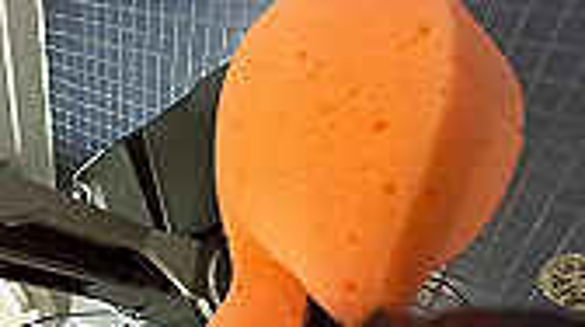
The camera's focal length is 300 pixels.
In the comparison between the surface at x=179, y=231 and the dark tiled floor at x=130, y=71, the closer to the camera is the surface at x=179, y=231.
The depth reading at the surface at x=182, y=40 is 0.783 m.
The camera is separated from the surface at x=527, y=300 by 0.614 m.
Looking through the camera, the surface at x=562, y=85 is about 0.510 m away.
